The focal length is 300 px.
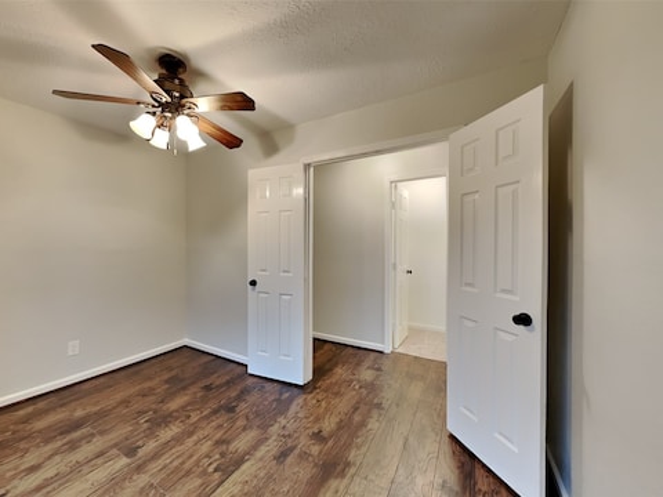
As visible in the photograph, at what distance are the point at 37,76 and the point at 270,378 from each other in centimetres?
296

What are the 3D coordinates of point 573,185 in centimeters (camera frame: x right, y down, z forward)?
(111, -29, 149)

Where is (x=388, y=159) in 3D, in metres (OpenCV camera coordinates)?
(0.64, -1.05, 3.57)

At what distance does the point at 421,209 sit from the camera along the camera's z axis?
15.3ft

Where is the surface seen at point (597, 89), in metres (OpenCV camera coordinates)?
(1.01, -0.61, 1.23)

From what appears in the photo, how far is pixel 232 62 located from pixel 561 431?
276 cm

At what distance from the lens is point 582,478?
4.40ft

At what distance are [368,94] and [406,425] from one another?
2.45 metres

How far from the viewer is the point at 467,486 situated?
1656 mm

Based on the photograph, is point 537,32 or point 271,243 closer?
point 537,32

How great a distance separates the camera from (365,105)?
8.10 feet

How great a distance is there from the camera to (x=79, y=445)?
1.79 meters

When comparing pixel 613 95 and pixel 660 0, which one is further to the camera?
pixel 613 95

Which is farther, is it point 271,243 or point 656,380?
point 271,243

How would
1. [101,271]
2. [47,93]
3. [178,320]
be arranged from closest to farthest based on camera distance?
[47,93]
[101,271]
[178,320]

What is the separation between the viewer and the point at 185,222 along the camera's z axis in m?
3.59

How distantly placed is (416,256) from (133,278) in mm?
3840

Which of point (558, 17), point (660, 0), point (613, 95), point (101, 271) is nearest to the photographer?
point (660, 0)

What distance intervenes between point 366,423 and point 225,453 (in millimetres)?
984

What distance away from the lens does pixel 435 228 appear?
4.61m

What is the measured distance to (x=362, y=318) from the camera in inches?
147

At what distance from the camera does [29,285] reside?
2306 millimetres

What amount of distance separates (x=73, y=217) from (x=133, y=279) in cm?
82
